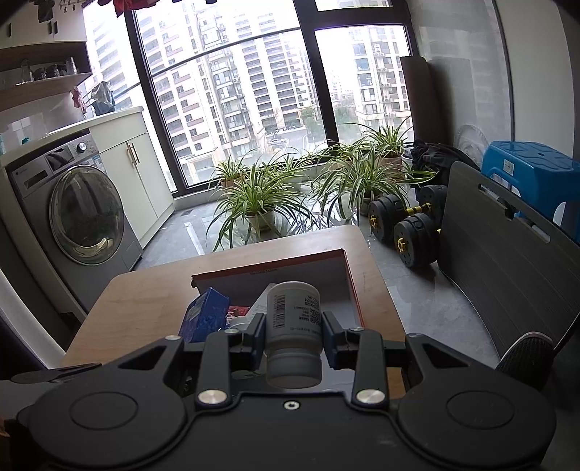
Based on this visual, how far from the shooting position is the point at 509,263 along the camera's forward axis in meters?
0.49

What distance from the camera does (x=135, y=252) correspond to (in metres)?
1.39

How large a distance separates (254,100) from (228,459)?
76.97 inches

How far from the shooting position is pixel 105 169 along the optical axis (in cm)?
119.7

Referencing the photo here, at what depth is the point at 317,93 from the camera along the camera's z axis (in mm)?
1597

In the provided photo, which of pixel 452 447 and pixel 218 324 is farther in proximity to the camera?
pixel 218 324

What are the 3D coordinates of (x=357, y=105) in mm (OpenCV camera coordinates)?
(453, -1024, 1616)

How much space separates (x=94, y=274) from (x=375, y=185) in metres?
1.39

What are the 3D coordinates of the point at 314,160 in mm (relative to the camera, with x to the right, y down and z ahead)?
(161, -662, 1820)

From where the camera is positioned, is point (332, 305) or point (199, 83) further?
point (199, 83)

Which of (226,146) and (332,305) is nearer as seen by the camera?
(332,305)

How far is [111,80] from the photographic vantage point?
1431 millimetres

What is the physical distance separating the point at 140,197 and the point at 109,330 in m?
1.40

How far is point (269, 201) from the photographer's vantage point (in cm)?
122.7

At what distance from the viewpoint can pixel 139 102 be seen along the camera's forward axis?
1573 mm

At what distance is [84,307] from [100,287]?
146 mm

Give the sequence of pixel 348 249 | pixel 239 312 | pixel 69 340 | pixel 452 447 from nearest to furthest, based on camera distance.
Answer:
1. pixel 452 447
2. pixel 239 312
3. pixel 348 249
4. pixel 69 340

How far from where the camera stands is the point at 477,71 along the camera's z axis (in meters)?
0.83

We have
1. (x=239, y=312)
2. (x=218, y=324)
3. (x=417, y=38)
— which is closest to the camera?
(x=218, y=324)

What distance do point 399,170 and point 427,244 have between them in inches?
20.33

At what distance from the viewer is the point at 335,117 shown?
1.68 m

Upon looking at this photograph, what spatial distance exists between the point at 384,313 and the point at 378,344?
24.4cm

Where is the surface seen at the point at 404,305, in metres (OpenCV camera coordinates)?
(0.350, 0.159, 0.786)
